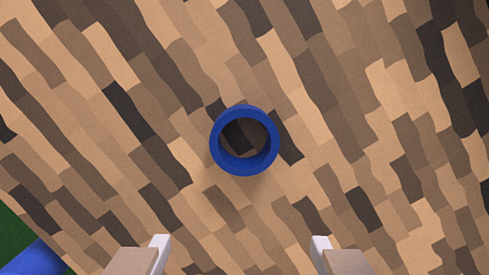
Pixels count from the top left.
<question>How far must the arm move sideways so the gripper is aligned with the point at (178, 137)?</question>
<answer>left by 10.2 centimeters</answer>
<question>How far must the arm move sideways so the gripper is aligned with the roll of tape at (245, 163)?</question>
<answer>right by 0.5 centimeters</answer>
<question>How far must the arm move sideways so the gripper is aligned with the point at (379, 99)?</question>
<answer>right by 21.7 centimeters</answer>
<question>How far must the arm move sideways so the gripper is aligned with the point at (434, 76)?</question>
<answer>right by 30.0 centimeters</answer>
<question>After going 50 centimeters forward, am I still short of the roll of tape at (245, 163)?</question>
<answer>no</answer>
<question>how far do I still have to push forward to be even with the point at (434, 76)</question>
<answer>25.9 centimeters</answer>
